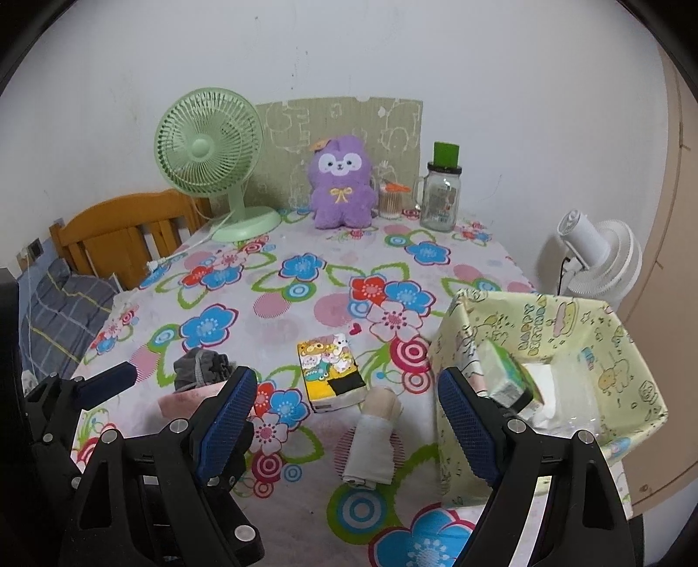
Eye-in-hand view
(1) If a tool must reach the green tissue pack at [506, 375] from the side facing the yellow pack at [334, 371], is that right or left, from the camera's view?
Solution: left
(2) Which way, right or left in the camera's view, would the yellow pack at [334, 371] move if kicked on the side turned toward the pink pack at [183, 401]?
Solution: right
(3) If the photo is rotated 180 degrees, on which side of the green tissue pack at [506, 375] does the pink pack at [183, 401] appear, left or right?
Solution: right
(4) For the slowest grab of the yellow-green fabric box at [545, 314], should the gripper parked at the left or right edge of the picture be used?
Solution: left
